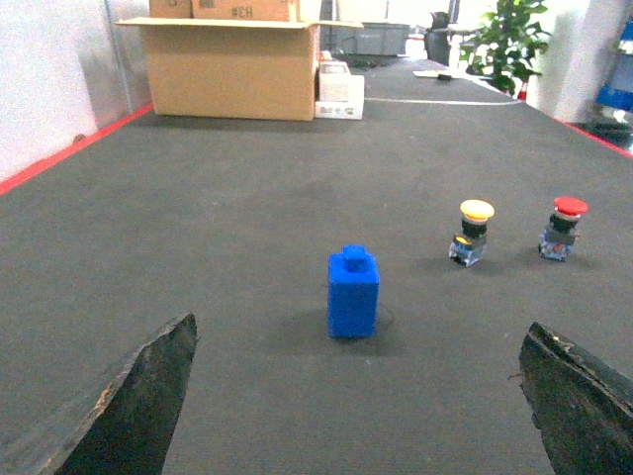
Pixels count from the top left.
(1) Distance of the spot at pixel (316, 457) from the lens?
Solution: 30.1 centimeters
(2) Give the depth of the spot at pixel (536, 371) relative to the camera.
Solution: 9.3 centimeters
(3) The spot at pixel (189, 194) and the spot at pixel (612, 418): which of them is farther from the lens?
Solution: the spot at pixel (189, 194)
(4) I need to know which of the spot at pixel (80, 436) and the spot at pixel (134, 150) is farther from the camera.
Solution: the spot at pixel (134, 150)
